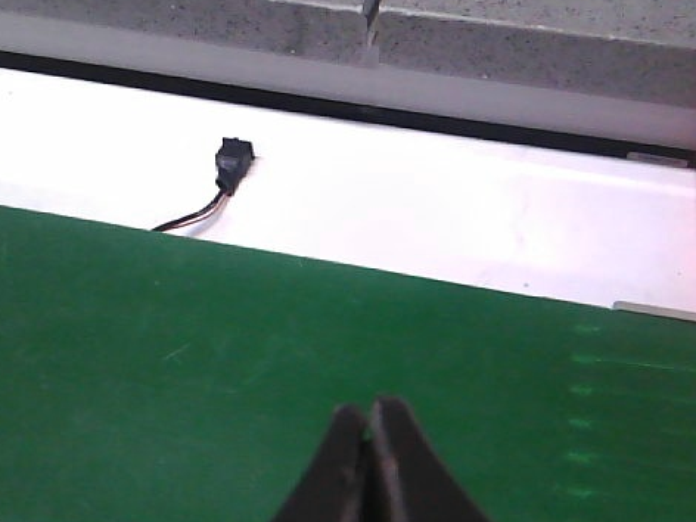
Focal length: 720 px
- what depth is point [221, 9] at
Use centimetres. Return JSON.
- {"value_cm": 45.5}
- depth of point [335, 282]
Use centimetres. Return JSON.
- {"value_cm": 33.8}
- How far into the scene is point [564, 326], counting from the camera, in centimetres? Return JSON.
- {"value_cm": 31.9}
- Determine whether point [277, 273] or point [308, 106] is closer to the camera. Return JSON.
- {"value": "point [277, 273]"}
- What depth does the camera see point [608, 92] at, in centimetres? Return JSON.
- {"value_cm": 43.3}
- What is the depth value of point [524, 40], in centimetres? Return JSON.
- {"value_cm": 41.9}
- Compute the norm of the vector from point [608, 92] to point [277, 273]. Use centimetres. Return JSON.
- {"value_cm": 23.5}
